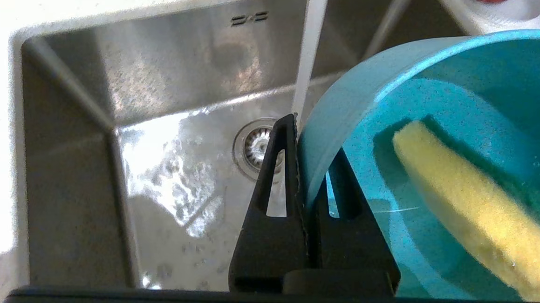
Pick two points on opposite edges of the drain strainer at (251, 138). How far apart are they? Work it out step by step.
Actual size: about 9.7 cm
Edges: (241, 172), (258, 119)
Size in the image = sqrt((258 - 241)^2 + (172 - 119)^2) = 56 px
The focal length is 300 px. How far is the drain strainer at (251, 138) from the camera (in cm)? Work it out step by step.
Depth = focal length * actual size / size in the image = 300 * 9.7 / 56 = 52.0 cm
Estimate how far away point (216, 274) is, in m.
0.419
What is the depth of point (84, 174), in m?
0.352
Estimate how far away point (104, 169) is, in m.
0.415
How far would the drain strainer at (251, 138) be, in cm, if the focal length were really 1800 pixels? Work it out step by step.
Depth = focal length * actual size / size in the image = 1800 * 9.7 / 56 = 311.8 cm
